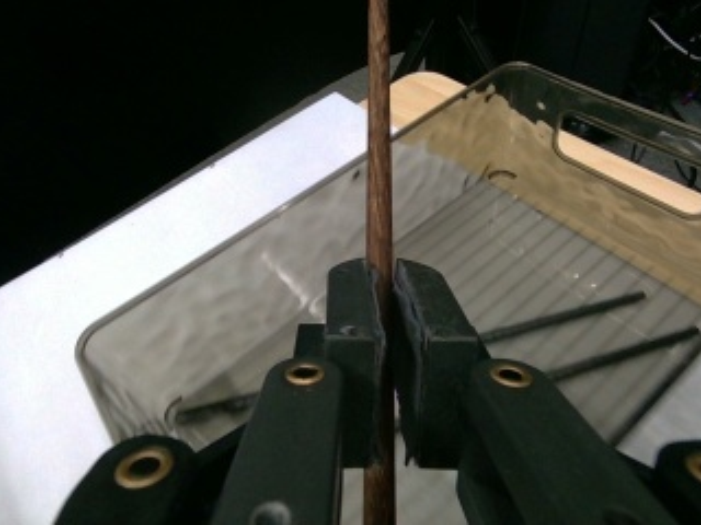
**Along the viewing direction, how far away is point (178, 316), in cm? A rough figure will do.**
21 cm from the camera.

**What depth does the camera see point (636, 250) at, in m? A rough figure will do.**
0.26 m or so.

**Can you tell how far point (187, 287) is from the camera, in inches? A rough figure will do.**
Roughly 8 in.

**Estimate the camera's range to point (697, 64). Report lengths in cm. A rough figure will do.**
Somewhere near 122 cm.

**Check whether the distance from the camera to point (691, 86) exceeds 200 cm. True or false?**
False

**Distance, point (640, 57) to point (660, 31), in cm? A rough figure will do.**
approx 6 cm

